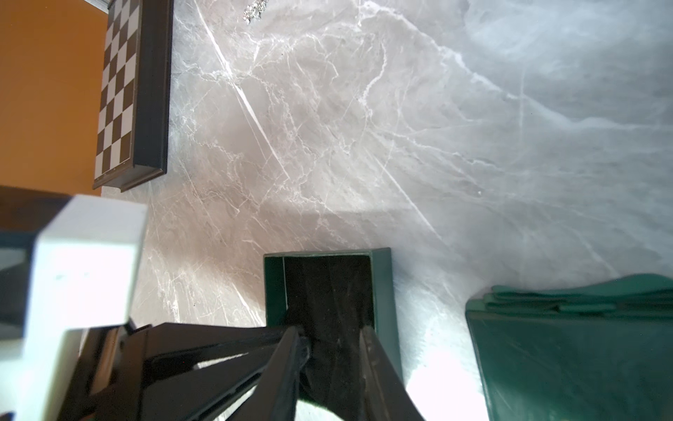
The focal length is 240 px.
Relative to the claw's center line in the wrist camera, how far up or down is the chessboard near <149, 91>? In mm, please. Up: 74 millimeters
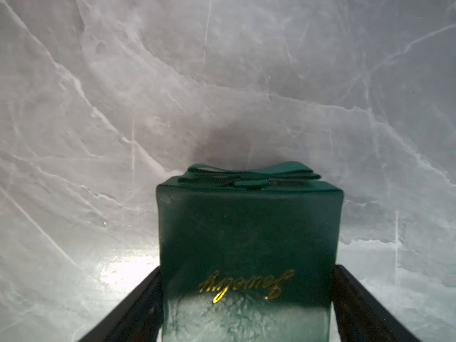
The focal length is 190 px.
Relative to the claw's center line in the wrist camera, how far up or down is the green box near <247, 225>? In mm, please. Up: 29 millimeters
